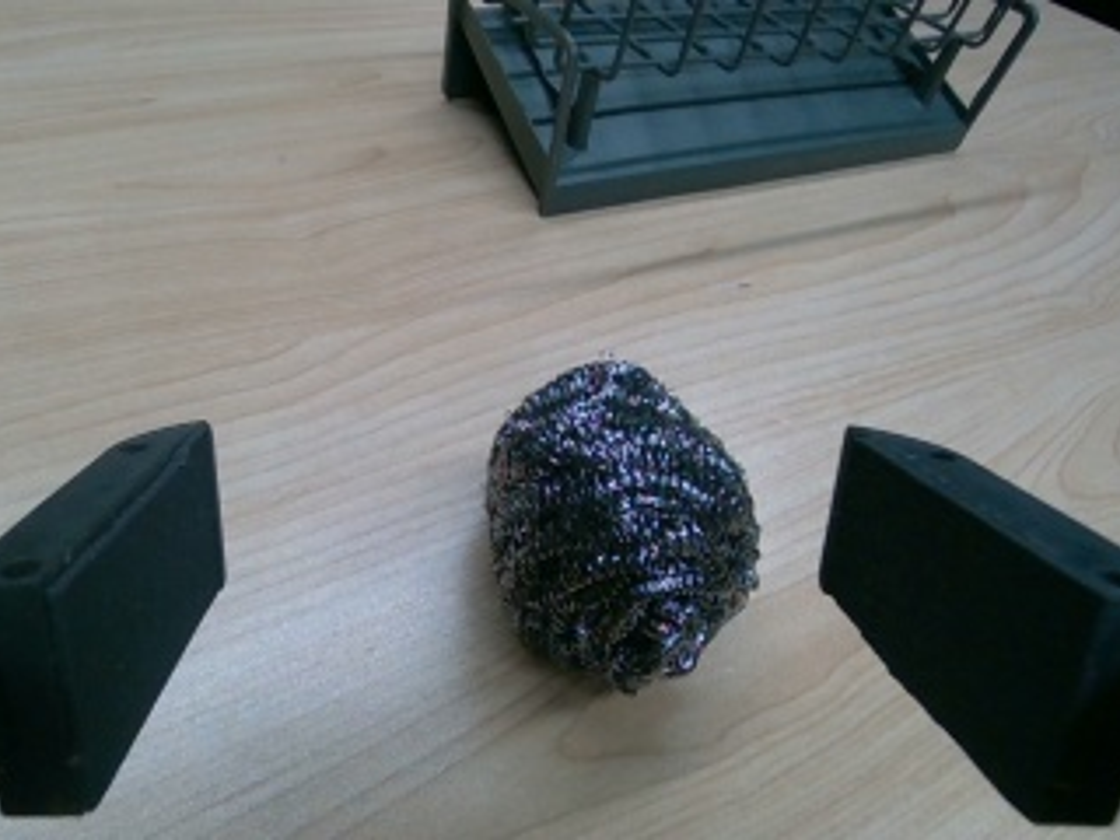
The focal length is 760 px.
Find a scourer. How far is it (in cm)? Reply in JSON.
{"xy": [621, 519], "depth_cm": 13.3}
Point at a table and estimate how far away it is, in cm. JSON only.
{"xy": [61, 225], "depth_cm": 24.4}
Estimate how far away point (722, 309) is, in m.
0.256
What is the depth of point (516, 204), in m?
0.284
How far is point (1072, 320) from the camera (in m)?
0.279
